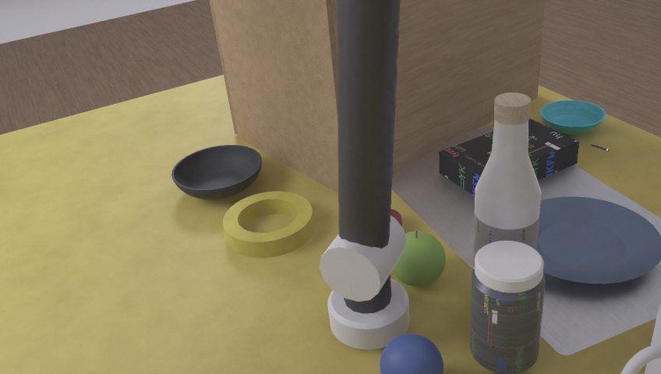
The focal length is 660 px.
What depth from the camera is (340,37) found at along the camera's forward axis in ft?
1.64

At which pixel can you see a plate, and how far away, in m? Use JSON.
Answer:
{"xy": [595, 241], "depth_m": 0.752}

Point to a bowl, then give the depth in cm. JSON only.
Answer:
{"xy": [572, 116], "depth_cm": 101.7}

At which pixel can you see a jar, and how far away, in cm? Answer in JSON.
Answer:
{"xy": [507, 306], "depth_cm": 55.7}

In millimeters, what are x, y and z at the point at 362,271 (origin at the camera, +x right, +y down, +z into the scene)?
(29, 77, 598)

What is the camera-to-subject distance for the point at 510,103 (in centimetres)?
56.1

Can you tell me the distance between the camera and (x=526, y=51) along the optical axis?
3.393 ft

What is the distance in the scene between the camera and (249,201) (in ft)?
2.82

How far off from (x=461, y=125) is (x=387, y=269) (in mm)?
446

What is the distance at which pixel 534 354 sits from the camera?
0.60 meters

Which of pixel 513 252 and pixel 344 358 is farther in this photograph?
pixel 344 358

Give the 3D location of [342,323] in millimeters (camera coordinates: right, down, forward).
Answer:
(12, 133, 638)

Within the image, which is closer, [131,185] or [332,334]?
[332,334]

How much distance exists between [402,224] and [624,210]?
0.863ft

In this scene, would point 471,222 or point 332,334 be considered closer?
point 332,334

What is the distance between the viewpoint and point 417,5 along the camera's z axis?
844 mm

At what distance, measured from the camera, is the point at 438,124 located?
957 millimetres

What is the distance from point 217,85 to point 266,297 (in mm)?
660

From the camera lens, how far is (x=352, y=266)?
1.970ft

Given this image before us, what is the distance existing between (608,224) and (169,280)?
20.51 inches
